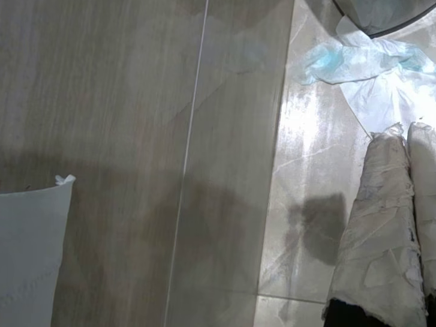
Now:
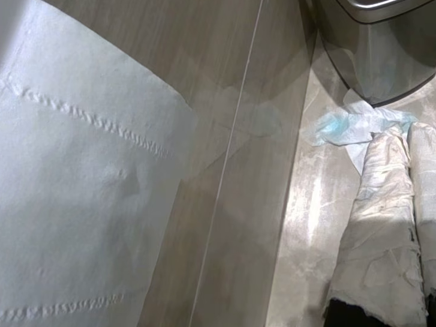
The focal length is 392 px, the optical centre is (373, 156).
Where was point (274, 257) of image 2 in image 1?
[264, 209]
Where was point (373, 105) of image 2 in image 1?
[371, 36]
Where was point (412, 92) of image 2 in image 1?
[418, 18]
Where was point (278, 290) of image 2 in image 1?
[269, 245]
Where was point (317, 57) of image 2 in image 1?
out of view
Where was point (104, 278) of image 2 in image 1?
out of view
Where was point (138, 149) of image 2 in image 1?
out of view
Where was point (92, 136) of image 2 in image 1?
out of view
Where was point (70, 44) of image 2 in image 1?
out of view
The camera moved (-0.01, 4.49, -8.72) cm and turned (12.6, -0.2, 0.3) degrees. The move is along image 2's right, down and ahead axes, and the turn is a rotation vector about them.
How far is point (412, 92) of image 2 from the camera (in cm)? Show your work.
Same point in image 1: (418, 18)
Lens distortion: small
Corrected for the turn = (418, 18) rotated by (-12.6, 0.2, -0.3) degrees = (417, 109)
Parallax in y = 109 − 92 = 17 px
Pixels from centre = 109 − 156 = -47 px
Depth = (focal length × move down − pixels from centre × move ahead) / parallax = (392 × 4.49 − (-47) × (-8.72)) / 17 = (1760.08 − 409.84) / 17 = 1350.24 / 17 = 79.4 cm
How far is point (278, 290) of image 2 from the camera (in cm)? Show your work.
Same point in image 1: (269, 245)
Lens distortion: small
Corrected for the turn = (269, 245) rotated by (-12.6, 0.2, -0.3) degrees = (263, 343)
Parallax in y = 343 − 290 = 53 px
Pixels from centre = 343 − 156 = 187 px
Depth = (focal length × move down − pixels from centre × move ahead) / parallax = (392 × 4.49 − 187 × (-8.72)) / 53 = (1760.08 − (-1630.64)) / 53 = 3390.72 / 53 = 64.0 cm
